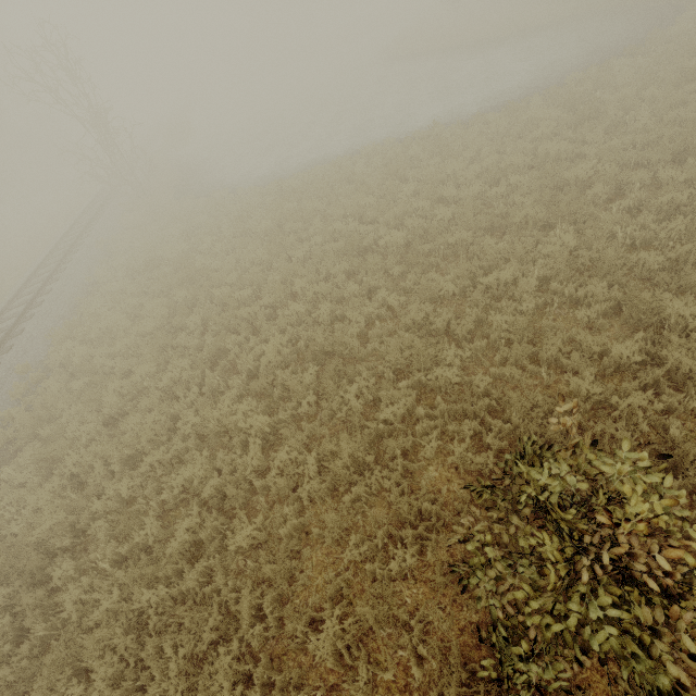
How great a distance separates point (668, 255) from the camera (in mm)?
6105

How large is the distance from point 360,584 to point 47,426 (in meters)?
8.35

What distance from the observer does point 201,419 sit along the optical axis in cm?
732

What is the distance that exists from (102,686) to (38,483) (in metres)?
5.16

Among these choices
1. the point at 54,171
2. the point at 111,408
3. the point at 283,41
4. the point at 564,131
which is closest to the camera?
the point at 111,408

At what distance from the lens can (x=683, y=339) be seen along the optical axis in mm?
4902

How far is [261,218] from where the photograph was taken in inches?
544

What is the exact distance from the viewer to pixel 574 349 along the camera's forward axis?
5875 mm

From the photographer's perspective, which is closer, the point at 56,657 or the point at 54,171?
the point at 56,657

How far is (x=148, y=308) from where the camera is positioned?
36.4 ft

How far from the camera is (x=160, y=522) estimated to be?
5.79 metres

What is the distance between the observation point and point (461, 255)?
8.27 meters

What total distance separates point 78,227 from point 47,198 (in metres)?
22.6

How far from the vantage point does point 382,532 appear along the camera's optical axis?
4.73 metres

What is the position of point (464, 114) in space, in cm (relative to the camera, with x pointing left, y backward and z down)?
(-525, -1564, -1048)

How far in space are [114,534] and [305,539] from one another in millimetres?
3792

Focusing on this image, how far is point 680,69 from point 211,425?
1740 cm

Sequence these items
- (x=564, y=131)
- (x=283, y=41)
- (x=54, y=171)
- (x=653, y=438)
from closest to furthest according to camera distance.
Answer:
(x=653, y=438) < (x=564, y=131) < (x=54, y=171) < (x=283, y=41)

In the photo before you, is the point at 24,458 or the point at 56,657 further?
the point at 24,458

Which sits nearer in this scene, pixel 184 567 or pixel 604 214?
pixel 184 567

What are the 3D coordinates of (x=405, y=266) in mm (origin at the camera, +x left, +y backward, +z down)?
(-1388, -8461, -1970)

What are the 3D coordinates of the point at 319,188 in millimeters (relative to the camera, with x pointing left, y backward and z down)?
(1133, -13688, -6266)
